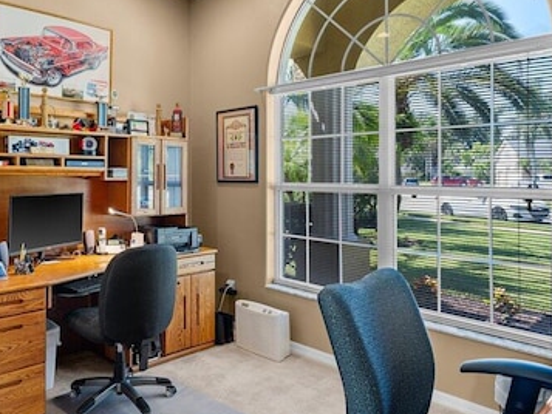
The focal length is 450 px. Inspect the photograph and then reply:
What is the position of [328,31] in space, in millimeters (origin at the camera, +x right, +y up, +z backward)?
(388, 1360, -3549)

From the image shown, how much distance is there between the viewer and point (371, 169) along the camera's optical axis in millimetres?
3377

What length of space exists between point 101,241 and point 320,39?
2.33 m

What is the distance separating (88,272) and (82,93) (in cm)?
149

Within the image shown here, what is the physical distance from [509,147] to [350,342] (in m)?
1.95

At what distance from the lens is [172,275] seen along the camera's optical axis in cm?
265

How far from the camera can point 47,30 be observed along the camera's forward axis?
310cm

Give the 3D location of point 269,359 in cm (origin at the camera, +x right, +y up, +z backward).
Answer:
(-7, -114, -359)

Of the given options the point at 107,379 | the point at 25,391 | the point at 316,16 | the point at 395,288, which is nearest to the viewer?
the point at 395,288

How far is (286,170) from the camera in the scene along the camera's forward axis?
3.84 meters

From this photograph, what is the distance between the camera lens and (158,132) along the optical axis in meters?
3.77

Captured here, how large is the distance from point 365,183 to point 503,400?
1.47 m

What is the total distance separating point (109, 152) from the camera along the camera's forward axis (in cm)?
345

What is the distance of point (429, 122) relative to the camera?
123 inches

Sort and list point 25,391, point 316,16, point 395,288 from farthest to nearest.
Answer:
point 316,16 → point 25,391 → point 395,288

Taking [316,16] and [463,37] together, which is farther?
[316,16]

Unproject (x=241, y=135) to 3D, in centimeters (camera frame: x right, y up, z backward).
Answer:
(-31, 63, -390)

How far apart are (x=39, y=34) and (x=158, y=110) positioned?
3.64 ft

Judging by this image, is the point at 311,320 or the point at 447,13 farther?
the point at 311,320

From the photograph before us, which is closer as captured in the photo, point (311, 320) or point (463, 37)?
point (463, 37)

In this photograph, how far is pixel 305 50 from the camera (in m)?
3.68

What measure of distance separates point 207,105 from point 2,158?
6.46 feet

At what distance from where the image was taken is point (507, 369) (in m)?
1.68
